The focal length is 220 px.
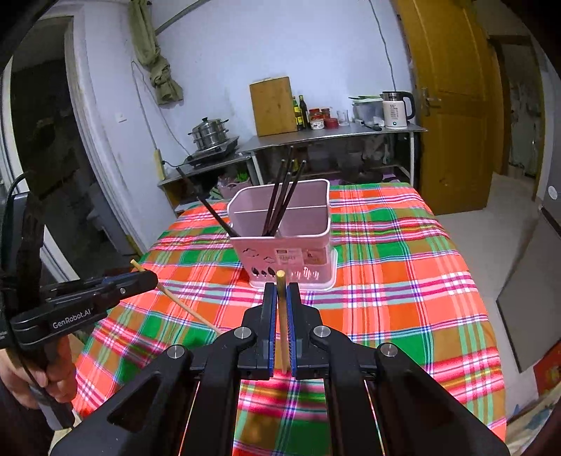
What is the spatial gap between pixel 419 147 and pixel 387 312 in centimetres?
139.4

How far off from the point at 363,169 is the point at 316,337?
1.491 m

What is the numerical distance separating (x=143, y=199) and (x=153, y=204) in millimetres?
93

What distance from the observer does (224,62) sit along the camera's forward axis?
1.233 meters

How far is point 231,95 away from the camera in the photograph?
140.0 centimetres

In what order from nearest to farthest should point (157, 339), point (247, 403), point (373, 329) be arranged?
point (247, 403)
point (373, 329)
point (157, 339)

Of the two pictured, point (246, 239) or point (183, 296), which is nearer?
point (246, 239)

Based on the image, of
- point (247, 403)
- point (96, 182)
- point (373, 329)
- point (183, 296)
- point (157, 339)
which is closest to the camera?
point (247, 403)

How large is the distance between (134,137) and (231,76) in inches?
33.74

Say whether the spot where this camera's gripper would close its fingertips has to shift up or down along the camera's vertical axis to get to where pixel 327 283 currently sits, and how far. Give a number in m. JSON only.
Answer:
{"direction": "down", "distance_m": 0.038}

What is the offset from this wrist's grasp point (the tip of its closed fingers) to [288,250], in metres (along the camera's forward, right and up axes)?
(0.159, 0.012, 0.017)

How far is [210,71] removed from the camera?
4.187 feet

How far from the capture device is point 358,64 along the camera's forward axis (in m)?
1.135

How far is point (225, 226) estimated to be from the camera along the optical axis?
11.32 inches

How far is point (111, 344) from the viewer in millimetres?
289

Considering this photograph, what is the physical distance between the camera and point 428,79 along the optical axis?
2.737ft

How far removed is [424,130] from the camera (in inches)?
38.13

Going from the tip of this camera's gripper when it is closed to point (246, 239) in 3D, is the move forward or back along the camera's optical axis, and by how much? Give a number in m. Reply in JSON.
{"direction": "forward", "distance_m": 0.162}

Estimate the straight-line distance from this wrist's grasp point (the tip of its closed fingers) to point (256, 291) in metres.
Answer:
0.232

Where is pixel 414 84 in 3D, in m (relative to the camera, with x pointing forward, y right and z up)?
(1.122, 1.061, 1.186)

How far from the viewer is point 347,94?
1.296m

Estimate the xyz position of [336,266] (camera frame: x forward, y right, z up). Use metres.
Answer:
(0.351, 0.096, -0.052)

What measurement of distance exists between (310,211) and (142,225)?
1.381 metres

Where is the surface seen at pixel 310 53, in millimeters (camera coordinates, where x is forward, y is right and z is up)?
(1145, 233, 1322)

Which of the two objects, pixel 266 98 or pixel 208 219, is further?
pixel 266 98

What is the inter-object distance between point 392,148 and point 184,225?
151.0 centimetres
